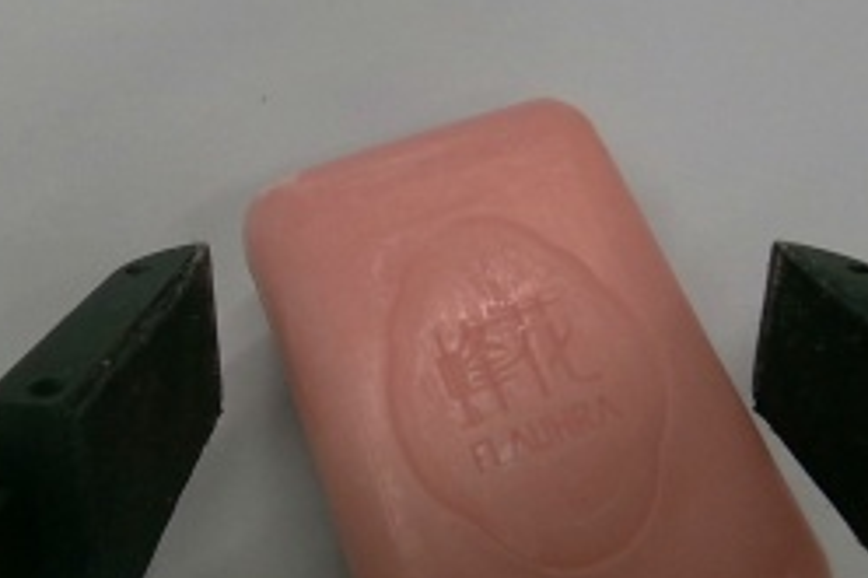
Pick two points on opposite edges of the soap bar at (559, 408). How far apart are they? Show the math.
Physical size ≈ 4.9 cm
Opposite edges: (328, 484), (714, 358)
Size in the image = √((714 − 328)² + (484 − 358)²) = 406 px
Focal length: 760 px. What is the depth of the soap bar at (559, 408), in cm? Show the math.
Depth = focal length × physical size ÷ size in the image = 760 × 4.9 ÷ 406 = 9.2 cm
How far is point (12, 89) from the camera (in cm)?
13.8
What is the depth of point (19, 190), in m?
0.130
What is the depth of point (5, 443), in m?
0.063
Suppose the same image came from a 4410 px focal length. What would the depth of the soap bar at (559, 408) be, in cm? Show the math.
Depth = focal length × physical size ÷ size in the image = 4410 × 4.9 ÷ 406 = 53.2 cm
